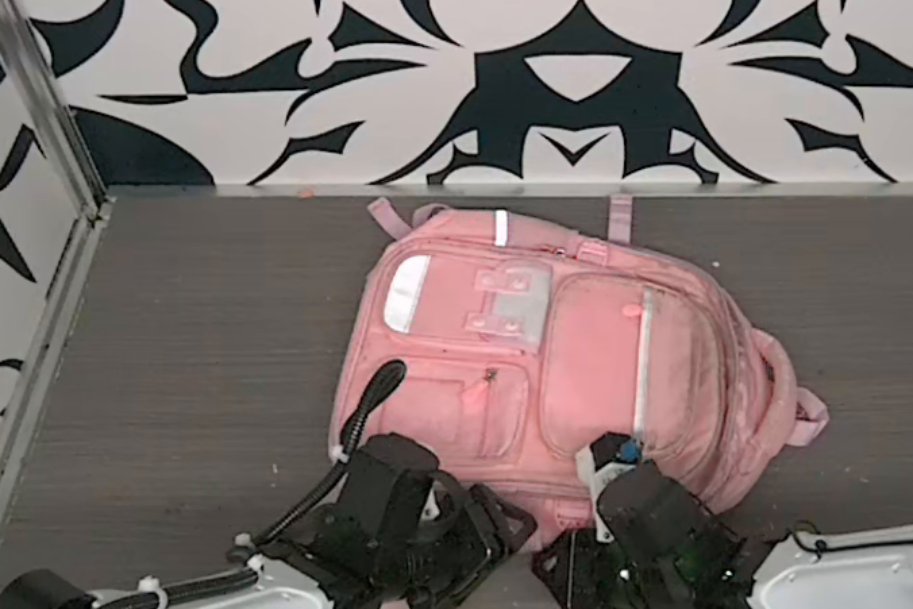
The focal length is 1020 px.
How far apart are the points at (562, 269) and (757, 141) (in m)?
0.32
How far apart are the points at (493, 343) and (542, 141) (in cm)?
32.4
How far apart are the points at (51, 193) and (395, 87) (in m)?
0.45
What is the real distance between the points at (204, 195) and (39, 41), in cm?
25.3
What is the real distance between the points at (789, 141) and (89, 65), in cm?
81.3
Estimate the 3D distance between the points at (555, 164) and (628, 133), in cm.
9.7
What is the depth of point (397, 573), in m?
0.76
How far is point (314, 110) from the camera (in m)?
1.19
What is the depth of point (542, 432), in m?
0.95
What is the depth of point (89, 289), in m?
1.19
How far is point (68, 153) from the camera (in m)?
1.20
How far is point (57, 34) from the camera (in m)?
1.13
